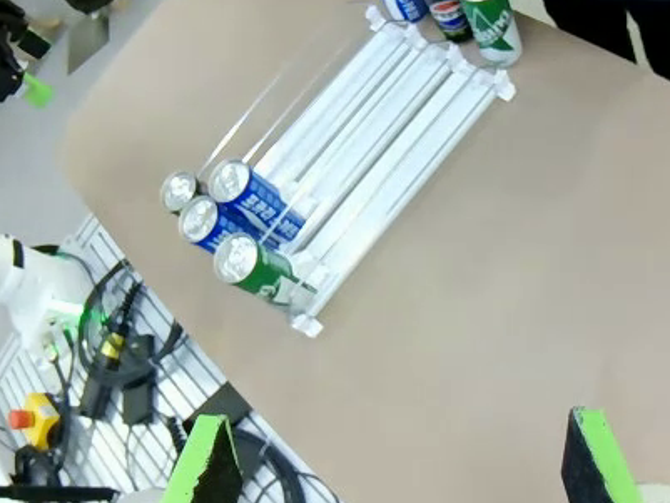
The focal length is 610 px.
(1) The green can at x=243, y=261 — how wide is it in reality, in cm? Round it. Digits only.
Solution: 5
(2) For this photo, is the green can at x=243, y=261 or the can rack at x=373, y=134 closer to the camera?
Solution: green can
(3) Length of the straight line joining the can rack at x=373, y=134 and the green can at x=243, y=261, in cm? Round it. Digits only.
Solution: 26
